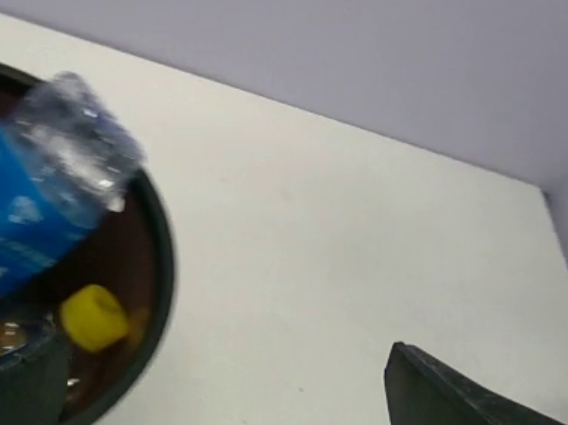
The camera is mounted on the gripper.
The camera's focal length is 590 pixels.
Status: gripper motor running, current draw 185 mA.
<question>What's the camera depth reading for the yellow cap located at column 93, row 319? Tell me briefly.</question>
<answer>Estimated at 0.30 m.</answer>
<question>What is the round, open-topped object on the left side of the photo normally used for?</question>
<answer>It is normally used for holding or collecting things.</answer>
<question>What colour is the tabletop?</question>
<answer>The tabletop is white.</answer>
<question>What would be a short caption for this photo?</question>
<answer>Round dark container on a white table</answer>
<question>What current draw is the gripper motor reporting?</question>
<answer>The gripper motor is reporting a current draw of 185 mA.</answer>
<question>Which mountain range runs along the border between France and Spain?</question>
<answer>The Pyrenees run along the border between France and Spain.</answer>
